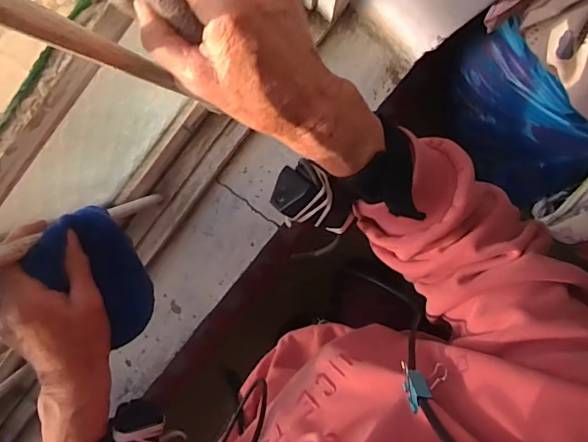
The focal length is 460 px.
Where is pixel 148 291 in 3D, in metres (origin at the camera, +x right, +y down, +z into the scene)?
(-0.129, 0.063, 0.413)

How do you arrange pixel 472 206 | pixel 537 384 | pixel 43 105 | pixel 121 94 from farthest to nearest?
pixel 121 94 > pixel 472 206 > pixel 43 105 > pixel 537 384

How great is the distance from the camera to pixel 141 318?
1.333 ft

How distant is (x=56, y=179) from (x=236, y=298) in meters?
0.621

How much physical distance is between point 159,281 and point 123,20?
0.485m

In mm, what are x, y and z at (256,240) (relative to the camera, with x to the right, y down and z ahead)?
(-57, 29, 701)

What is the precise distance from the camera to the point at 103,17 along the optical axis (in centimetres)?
27.8

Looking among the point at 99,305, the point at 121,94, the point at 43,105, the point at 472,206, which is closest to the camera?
the point at 43,105

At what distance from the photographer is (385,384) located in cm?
31.7

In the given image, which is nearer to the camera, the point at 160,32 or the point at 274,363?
the point at 160,32

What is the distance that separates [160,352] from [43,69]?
53.9 cm

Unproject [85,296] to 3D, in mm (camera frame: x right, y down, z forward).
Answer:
(-163, 59, 364)

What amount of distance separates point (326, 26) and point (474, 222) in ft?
1.318

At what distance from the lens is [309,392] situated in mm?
357

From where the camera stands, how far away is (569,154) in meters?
0.757

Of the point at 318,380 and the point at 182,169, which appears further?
the point at 182,169

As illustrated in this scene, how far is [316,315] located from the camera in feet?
3.348

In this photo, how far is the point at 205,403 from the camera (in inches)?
39.33

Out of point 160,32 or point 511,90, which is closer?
point 160,32

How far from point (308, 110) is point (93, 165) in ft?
0.998

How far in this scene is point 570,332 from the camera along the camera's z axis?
0.280 meters

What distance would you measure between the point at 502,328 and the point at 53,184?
392 mm

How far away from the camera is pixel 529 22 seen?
15.34 inches
